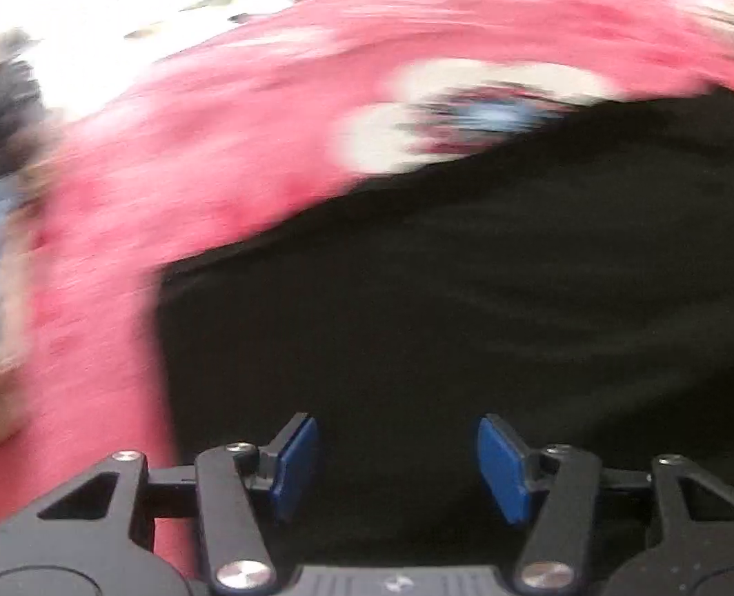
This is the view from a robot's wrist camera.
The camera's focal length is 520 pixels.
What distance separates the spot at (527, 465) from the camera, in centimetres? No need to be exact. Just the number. 10
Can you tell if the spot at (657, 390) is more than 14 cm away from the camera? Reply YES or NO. YES.
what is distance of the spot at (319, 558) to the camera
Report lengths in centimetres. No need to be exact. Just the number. 19
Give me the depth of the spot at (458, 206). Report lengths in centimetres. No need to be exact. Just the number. 30
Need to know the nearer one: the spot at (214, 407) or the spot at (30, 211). spot at (214, 407)
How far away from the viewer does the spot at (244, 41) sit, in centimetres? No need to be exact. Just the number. 60
